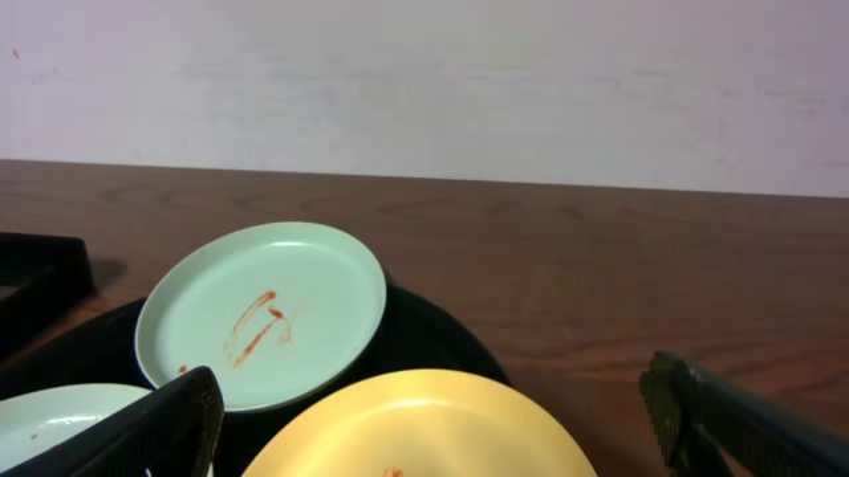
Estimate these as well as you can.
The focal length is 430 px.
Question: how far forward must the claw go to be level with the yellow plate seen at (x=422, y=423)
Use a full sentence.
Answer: Looking down the gripper's axis, the fingertips are behind the yellow plate seen at (x=422, y=423) by 12 cm.

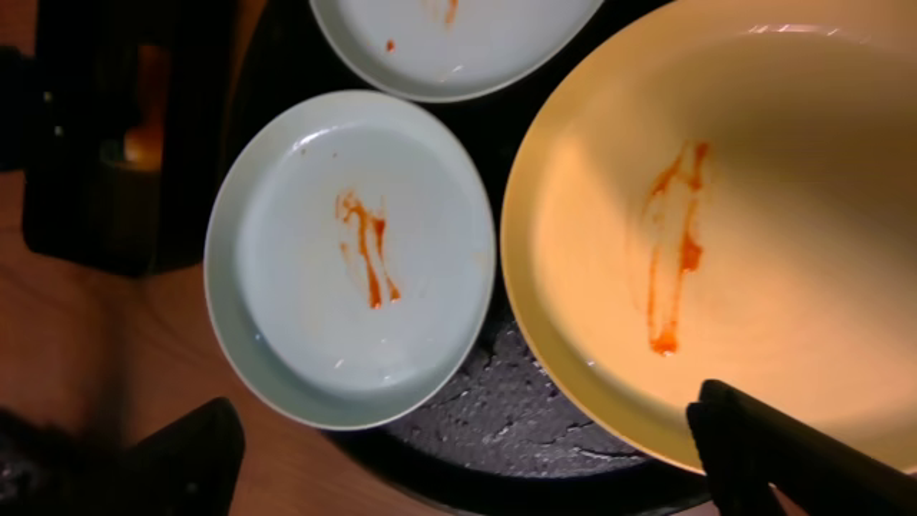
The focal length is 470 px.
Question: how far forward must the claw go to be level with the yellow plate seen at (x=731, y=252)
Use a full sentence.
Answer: Looking down the gripper's axis, the fingertips are behind the yellow plate seen at (x=731, y=252) by 10 cm.

